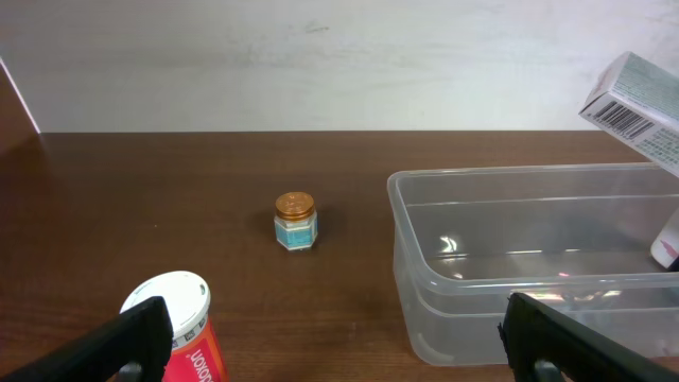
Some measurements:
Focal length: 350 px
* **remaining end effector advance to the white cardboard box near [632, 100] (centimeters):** 13
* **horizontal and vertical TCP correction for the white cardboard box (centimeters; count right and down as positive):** (+17, -3)
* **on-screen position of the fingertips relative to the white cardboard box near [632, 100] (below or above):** below
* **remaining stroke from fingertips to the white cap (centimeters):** 6
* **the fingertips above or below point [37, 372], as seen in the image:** above
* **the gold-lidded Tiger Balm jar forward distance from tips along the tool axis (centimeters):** 22
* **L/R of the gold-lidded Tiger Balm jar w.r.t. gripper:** left
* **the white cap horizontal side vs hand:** left
